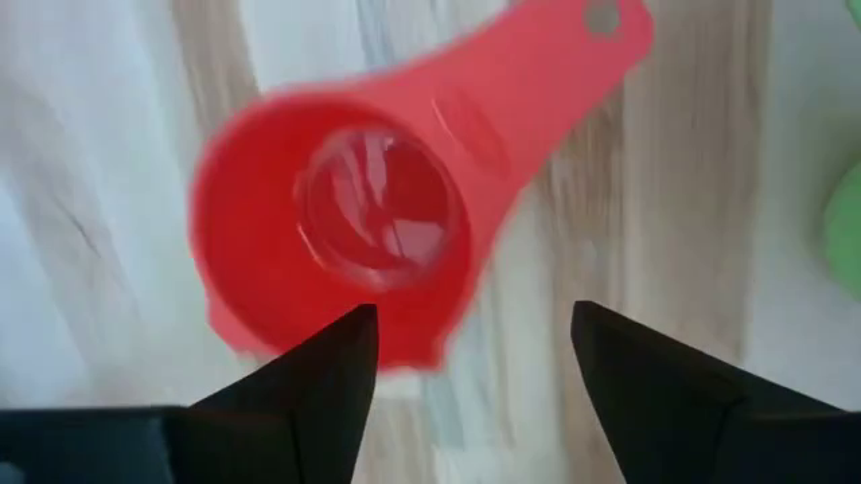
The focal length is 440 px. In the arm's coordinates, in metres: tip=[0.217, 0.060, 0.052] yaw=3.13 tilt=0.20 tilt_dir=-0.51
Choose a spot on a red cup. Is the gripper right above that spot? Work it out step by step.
Red cup: at (363, 175)
Going straight down, the gripper lands at: (479, 300)
Offset right in the picture ≈ -0.047 m
Offset up in the picture ≈ 0.031 m
Picture right, in the arm's axes = (cos(yaw), sin(yaw)) = (cos(3.13), sin(3.13)) = (-1.000, 0.012)
Picture up, in the arm's axes = (-sin(yaw), cos(yaw)) = (-0.012, -1.000)
Move = offset right * picture right + offset up * picture up = -0.047 * (-1.000, 0.012) + 0.031 * (-0.012, -1.000) = (0.047, -0.032) m
Target = tip + move = (0.217, 0.060) + (0.047, -0.032) = (0.264, 0.028) m
Length of the move = sqrt(0.047^2 + (-0.032)^2) = 0.057 m
Lined up (within 0.02 m)? 0.057 >= 0.02, so no
